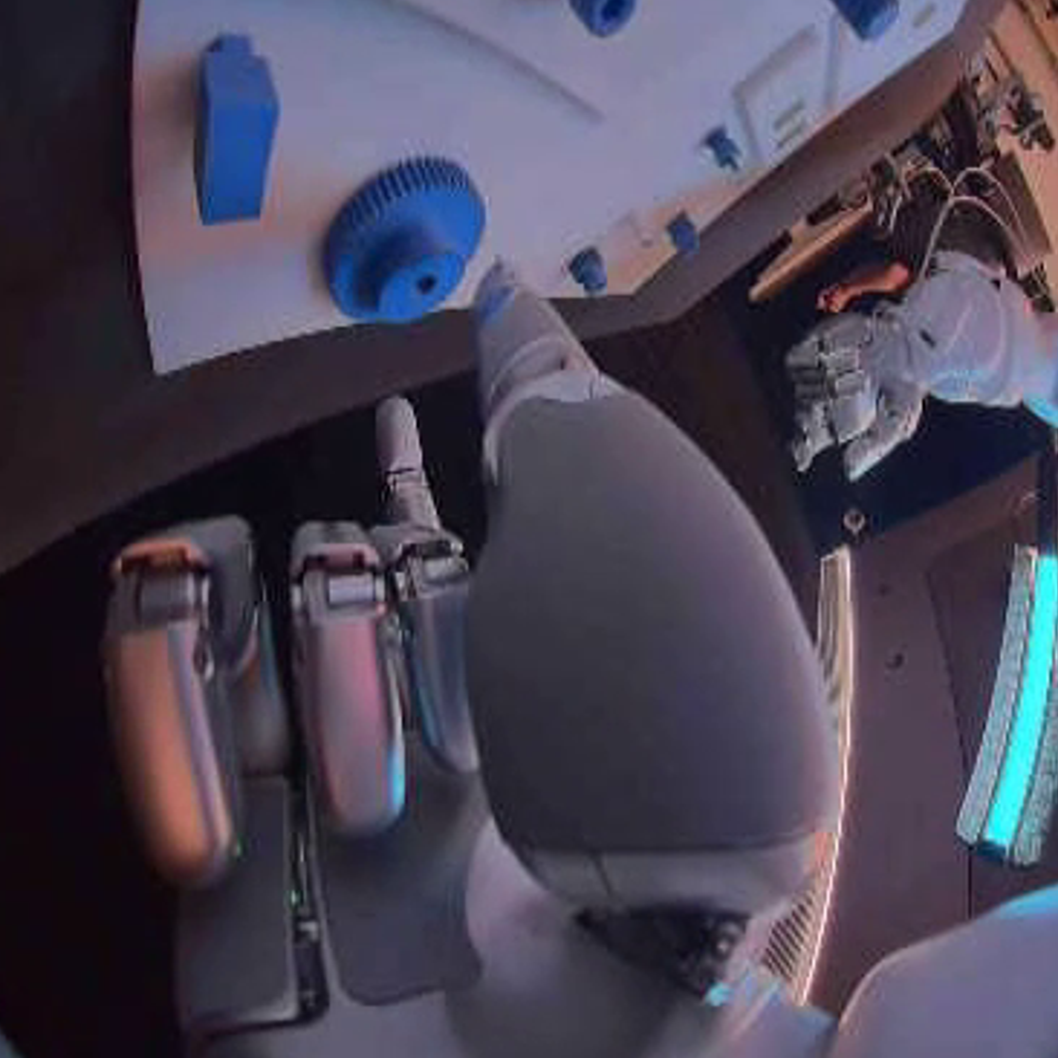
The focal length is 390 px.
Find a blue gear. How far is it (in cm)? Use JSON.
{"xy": [397, 252], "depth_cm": 11.6}
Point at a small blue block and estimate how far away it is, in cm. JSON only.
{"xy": [238, 102], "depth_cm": 4.4}
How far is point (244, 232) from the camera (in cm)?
9.0
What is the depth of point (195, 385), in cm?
13.4
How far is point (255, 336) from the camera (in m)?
0.133
